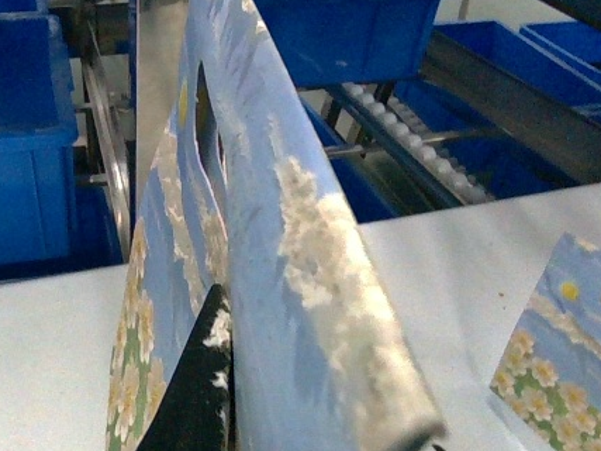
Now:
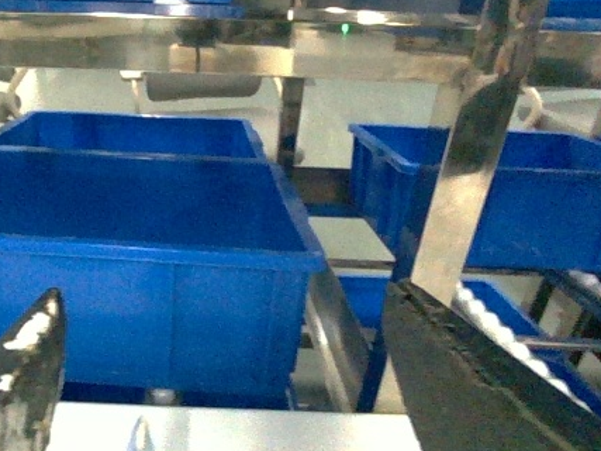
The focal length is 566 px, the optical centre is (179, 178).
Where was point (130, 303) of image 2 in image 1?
out of view
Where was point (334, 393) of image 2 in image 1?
[126, 236]
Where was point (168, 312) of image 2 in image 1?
out of view
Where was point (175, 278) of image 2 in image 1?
out of view
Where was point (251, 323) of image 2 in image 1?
[18, 200]
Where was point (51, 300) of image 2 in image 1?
on the gripper
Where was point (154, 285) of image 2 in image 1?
out of view
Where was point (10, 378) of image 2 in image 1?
on the gripper
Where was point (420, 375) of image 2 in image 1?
on the gripper
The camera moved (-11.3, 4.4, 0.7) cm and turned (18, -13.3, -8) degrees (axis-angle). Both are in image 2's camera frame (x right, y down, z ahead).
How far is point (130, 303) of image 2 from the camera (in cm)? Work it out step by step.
In image 1: out of view, so can't triangulate
Depth by eye ≈ 54.4 cm
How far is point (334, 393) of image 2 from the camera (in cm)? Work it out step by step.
In image 1: (126, 236)
Lens distortion: small
Without the rotation = (126, 236) rotated by (-18, 13.3, 8) degrees = (238, 430)
Disparity in x = 238 - 334 = -96 px
Pixels from centre = 238 - 179 = 59 px
Depth = (focal length · move right - pixels from centre · move ahead) / disparity = (566 · (-11.3) - 59 · 0.7) / (-96) = (-6395.8 - 41.3) / (-96) = -6437.1 / (-96) = 67.1 cm
